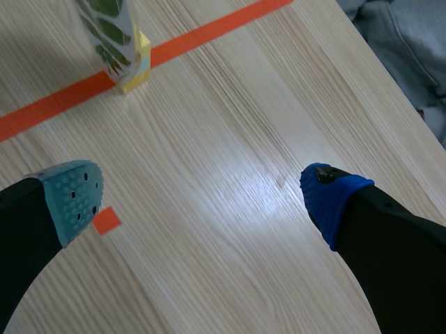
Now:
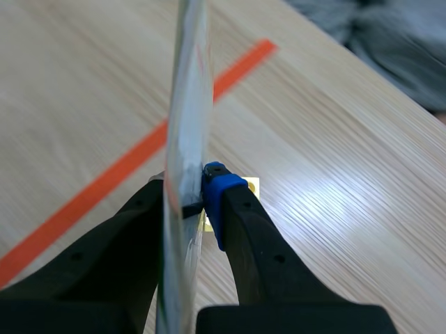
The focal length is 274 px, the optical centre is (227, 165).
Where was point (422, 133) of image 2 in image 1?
[393, 109]
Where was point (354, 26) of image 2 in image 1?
[360, 13]
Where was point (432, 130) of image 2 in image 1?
[402, 109]
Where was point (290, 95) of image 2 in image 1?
[295, 45]
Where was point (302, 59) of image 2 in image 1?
[311, 17]
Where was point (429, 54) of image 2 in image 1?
[415, 56]
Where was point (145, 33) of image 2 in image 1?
out of view
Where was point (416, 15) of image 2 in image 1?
[413, 17]
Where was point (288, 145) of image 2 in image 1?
[284, 85]
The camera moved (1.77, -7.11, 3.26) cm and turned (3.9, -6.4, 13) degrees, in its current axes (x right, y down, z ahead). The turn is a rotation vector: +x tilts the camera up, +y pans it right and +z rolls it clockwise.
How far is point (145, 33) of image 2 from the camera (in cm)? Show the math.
Same point in image 1: out of view, so can't triangulate
Depth ≈ 31.8 cm
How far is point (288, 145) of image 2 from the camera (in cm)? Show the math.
Same point in image 1: (284, 85)
Lens distortion: small
Corrected for the turn = (284, 85) rotated by (-3.9, 6.4, -13) degrees = (297, 89)
Parallax in y = 89 - 145 = -56 px
Pixels from centre = 89 - 165 = -76 px
Depth = (focal length · move down - pixels from centre · move ahead) / parallax = (274 · (-7.11) - (-76) · 3.26) / (-56) = (-1948.14 - (-247.76)) / (-56) = -1700.38 / (-56) = 30.4 cm
